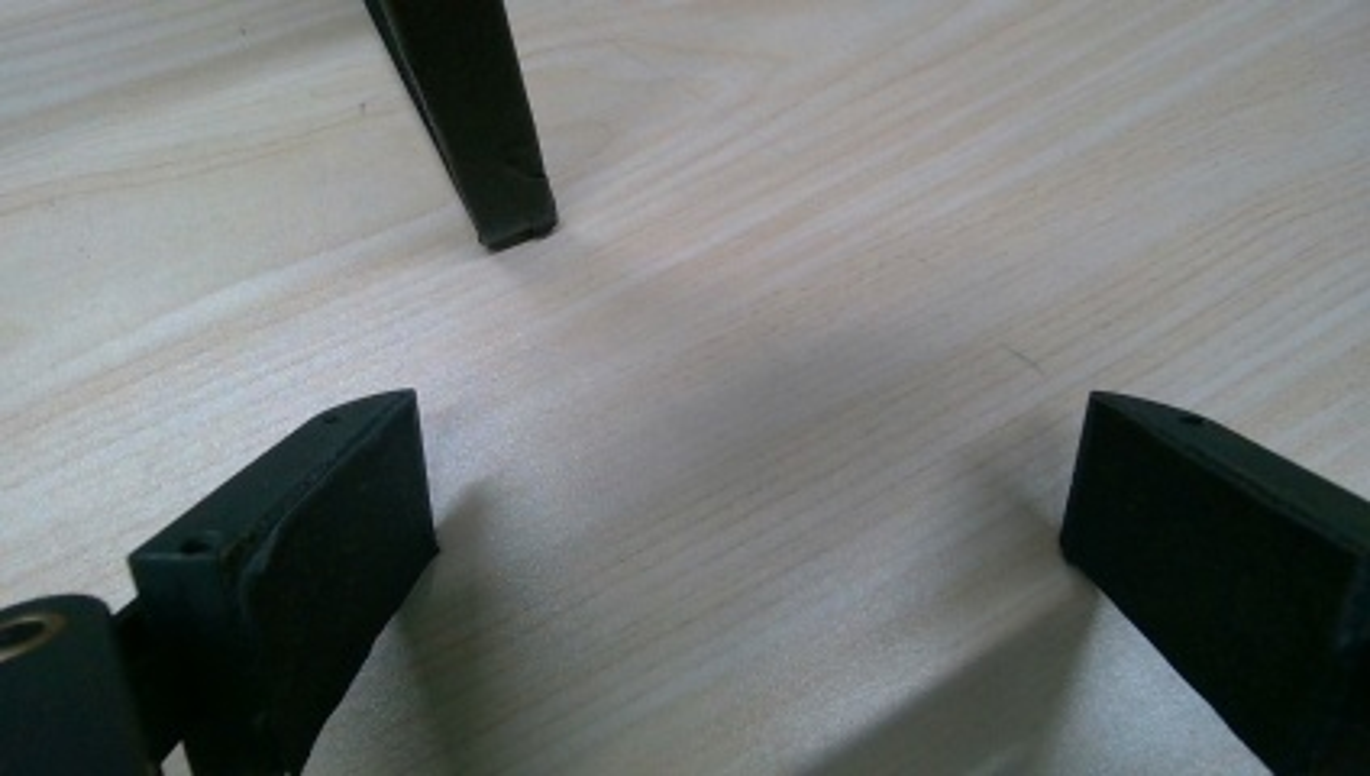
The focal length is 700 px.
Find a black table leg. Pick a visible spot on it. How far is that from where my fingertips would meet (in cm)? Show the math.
Where the fingertips would meet: pixel (744, 435), depth ≈ 11.4 cm
Black table leg: pixel (473, 121), depth ≈ 12.0 cm
Forward = object depth − fingertip depth = 12.0 − 11.4 = 0.6 cm
Right of the fingertips ≈ -4.6 cm
Down from the fingertips ≈ -5.3 cm
Distance = √(forward² + right² + down²) = √(0.6² + (-4.6)² + (-5.3)²) = 7.0 cm
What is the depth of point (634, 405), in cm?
13.4
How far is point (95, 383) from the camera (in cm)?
13.6
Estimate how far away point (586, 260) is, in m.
0.150
